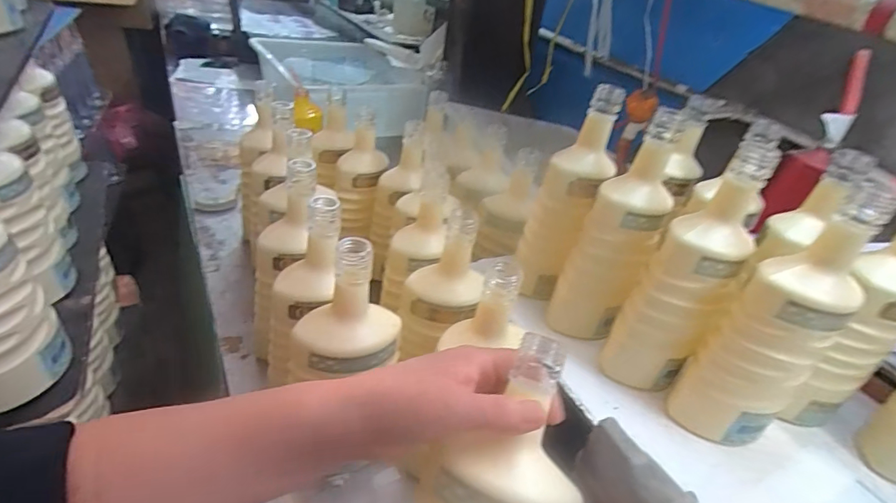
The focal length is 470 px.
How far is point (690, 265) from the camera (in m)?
0.42
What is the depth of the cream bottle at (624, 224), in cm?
51.5
